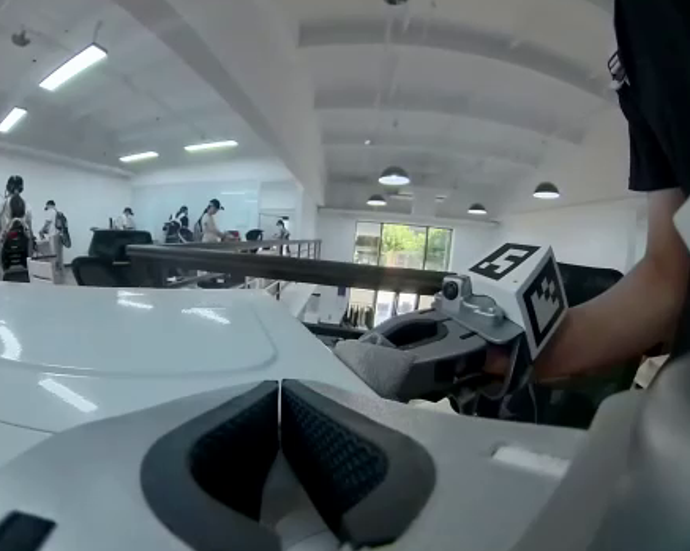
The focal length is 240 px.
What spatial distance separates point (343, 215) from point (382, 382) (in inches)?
232.29

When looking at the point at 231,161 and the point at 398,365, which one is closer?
the point at 398,365

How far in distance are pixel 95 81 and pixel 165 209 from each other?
3.31 m

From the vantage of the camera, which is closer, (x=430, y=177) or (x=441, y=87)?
(x=441, y=87)

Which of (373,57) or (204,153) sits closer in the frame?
(373,57)

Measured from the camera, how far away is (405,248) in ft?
19.86

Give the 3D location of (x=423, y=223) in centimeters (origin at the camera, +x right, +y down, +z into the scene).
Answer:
(199.9, -127.0, 599.6)

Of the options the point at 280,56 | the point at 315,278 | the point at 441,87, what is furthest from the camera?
the point at 441,87

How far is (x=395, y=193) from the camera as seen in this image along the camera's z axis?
5.85 m

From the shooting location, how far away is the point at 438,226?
19.872 feet

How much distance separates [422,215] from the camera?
5935 millimetres

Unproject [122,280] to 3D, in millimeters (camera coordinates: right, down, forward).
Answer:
(-1104, 44, 873)

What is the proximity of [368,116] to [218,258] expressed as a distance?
15.192 ft

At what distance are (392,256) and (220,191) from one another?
4448mm

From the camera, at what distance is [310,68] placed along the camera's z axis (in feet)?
9.57

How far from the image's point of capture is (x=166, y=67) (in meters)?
2.20

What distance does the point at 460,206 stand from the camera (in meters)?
6.00

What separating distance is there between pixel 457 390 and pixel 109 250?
1363mm

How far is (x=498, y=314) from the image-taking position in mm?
191

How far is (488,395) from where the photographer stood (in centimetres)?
19.5

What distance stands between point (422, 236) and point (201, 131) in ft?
19.58

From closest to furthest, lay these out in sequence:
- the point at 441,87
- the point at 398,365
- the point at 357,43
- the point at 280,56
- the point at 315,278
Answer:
the point at 398,365 → the point at 315,278 → the point at 280,56 → the point at 357,43 → the point at 441,87

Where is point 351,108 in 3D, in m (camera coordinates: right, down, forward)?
(0.255, -3.067, 3.900)
